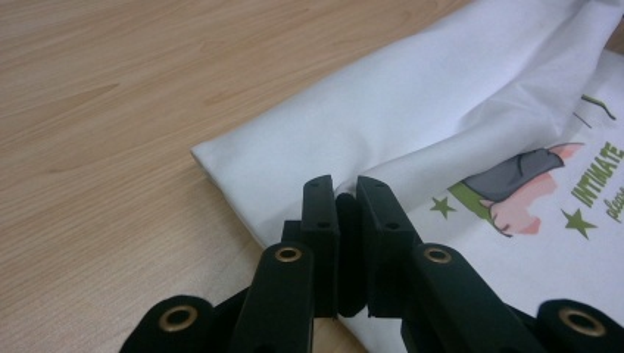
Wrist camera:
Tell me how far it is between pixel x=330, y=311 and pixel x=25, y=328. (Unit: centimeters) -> Around 12.5 cm.
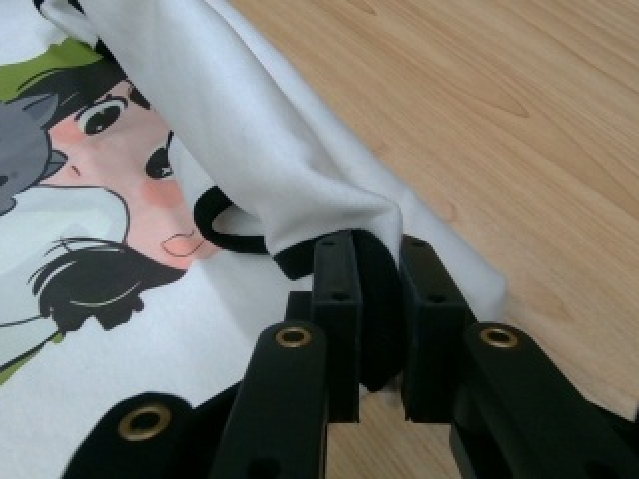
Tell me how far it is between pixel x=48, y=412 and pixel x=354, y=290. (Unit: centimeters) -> Around 11.5 cm.
